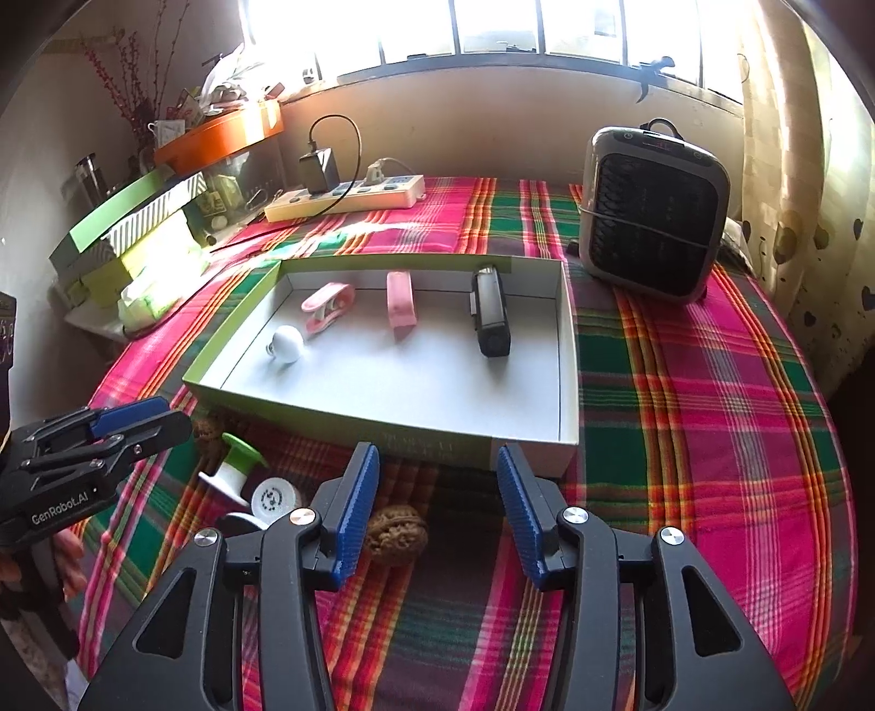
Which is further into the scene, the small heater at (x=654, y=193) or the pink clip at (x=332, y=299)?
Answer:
the pink clip
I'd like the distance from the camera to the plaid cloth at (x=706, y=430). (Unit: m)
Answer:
0.155 m
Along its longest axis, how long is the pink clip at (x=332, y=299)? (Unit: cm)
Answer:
4.5 cm
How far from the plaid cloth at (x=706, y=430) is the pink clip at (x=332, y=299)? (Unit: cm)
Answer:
27.9 cm
